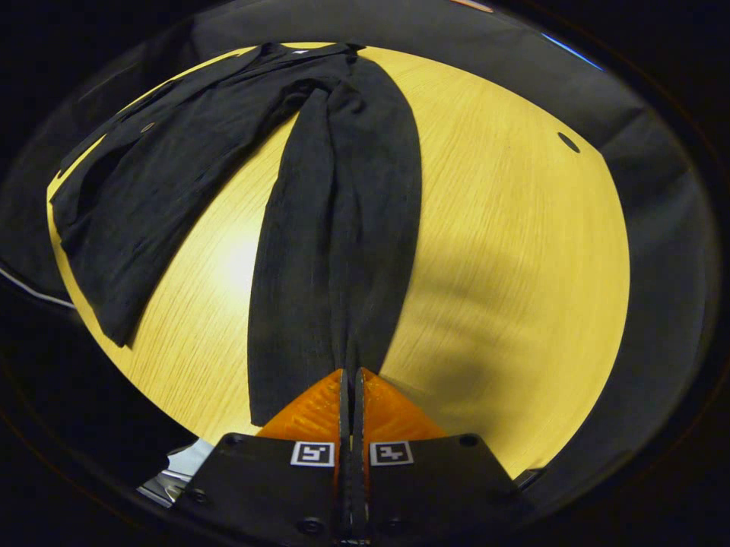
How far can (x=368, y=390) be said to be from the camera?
10.6 centimetres

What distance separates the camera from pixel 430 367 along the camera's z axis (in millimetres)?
140

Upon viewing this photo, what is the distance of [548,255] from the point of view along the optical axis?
17.4 centimetres

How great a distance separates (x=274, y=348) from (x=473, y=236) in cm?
15.7

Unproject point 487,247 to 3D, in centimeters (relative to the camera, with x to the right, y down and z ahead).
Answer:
(9.0, -2.4, 16.8)

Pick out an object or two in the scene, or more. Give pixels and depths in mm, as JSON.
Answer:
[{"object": "yellow worktop", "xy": [512, 251], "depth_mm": 170}, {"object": "black garment", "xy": [185, 175], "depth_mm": 161}]

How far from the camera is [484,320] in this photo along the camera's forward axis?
152mm

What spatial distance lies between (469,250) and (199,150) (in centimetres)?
25.2

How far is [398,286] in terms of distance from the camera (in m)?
0.148

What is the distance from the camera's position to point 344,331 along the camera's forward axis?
134 millimetres

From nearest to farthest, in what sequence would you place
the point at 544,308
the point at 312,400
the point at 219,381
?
the point at 312,400
the point at 219,381
the point at 544,308

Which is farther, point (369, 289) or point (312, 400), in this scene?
point (369, 289)

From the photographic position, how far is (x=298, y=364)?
0.422 ft

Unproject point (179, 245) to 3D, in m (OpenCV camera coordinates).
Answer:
(-0.132, -0.028, 0.144)

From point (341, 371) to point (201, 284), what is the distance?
0.112 metres

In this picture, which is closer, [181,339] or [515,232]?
[181,339]

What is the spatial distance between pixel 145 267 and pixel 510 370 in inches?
11.19

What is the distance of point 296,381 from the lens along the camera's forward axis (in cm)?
12.5
